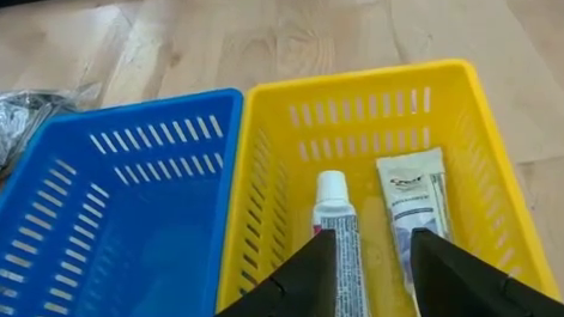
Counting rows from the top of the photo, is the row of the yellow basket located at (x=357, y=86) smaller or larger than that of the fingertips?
The row number is smaller for the yellow basket located at (x=357, y=86).

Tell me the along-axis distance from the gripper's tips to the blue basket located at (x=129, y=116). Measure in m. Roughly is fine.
About 0.11 meters.

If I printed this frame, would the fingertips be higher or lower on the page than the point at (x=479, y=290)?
In the frame, the fingertips appear higher than the point at (x=479, y=290).

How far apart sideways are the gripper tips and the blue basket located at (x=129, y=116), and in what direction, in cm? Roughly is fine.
I'd say 12 centimeters to the left.

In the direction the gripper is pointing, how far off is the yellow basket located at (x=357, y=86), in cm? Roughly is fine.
The yellow basket located at (x=357, y=86): 10 centimeters.

